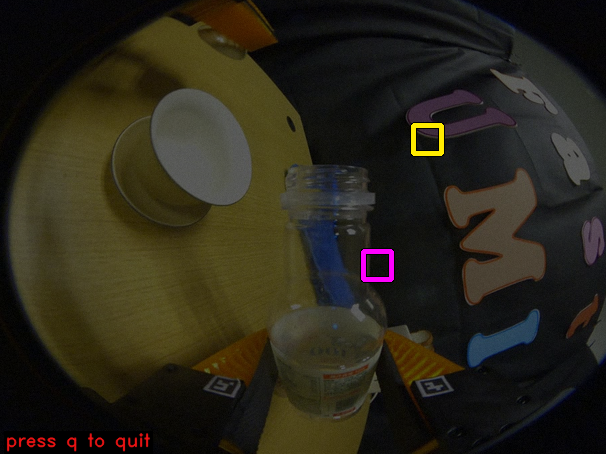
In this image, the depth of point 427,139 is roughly 19.5 inches.
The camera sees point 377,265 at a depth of 21.2 inches.
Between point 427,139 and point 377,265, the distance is 17.7 inches.
